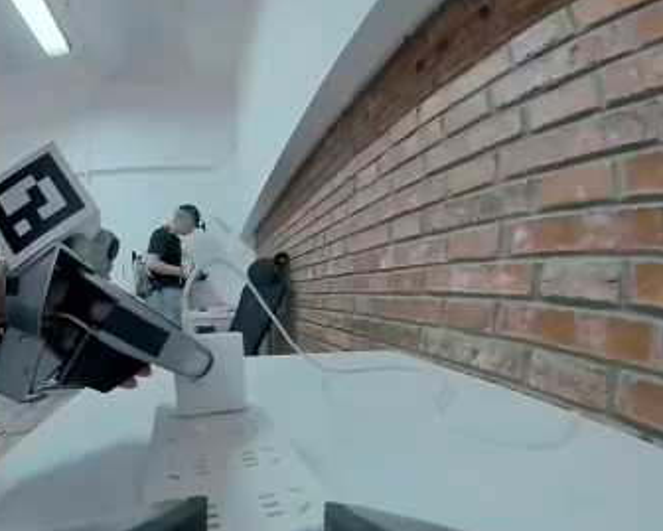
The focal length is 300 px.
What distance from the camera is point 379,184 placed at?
818mm

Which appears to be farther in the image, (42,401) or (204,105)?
(204,105)

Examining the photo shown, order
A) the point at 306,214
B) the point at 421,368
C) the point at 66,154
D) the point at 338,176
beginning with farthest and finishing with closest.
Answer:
the point at 66,154 > the point at 306,214 > the point at 338,176 > the point at 421,368

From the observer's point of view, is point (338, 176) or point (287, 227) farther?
point (287, 227)

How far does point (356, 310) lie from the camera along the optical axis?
0.89 meters

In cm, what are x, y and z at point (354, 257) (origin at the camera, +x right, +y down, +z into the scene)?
(6.8, -2.4, 93.1)

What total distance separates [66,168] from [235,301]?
8.831 feet

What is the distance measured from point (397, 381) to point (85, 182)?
3.23 meters

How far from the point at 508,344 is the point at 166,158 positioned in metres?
3.09

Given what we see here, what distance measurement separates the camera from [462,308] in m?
0.52

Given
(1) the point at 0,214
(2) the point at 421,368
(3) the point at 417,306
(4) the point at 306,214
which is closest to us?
(1) the point at 0,214

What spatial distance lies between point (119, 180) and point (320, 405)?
3.08 metres

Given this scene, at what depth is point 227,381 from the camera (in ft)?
0.67

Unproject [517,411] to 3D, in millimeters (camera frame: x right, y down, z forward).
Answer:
(235, 158, 317)

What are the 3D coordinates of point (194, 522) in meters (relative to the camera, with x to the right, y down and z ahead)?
(-0.046, 0.089, 0.071)

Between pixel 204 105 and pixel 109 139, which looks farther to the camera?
pixel 204 105

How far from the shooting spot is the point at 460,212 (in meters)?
0.55

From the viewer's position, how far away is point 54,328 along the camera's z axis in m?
0.14

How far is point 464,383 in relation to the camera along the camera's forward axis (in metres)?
0.43

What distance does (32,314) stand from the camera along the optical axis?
0.12 m

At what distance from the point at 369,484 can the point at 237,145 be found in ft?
9.97

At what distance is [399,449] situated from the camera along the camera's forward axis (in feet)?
0.73

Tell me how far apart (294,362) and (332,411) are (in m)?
0.24
